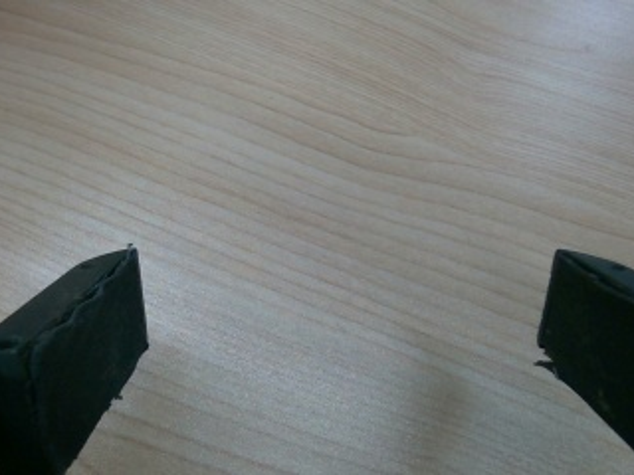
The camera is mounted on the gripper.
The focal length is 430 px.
I'd like the distance from the camera to the wooden table @ x=329, y=149. Measure in metres.
0.160 m.
What distance is there between the wooden table @ x=329, y=149 and the surface at x=80, y=88 in metres?
0.097 m.
The surface at x=280, y=444 nearer to the lens than the surface at x=460, y=161?
Yes.
So how far away from us is the surface at x=80, y=88 in this picture in metres?
0.158 m.
depth of the surface at x=478, y=141
Measure in metres.
0.171 m.
Okay, the surface at x=434, y=297 versus the surface at x=90, y=357: which one's closer to the camera?
The surface at x=90, y=357.
Estimate, in the real 3D scene, the distance from the surface at x=280, y=444 to the surface at x=478, y=141. Measure in metres.
0.131 m.
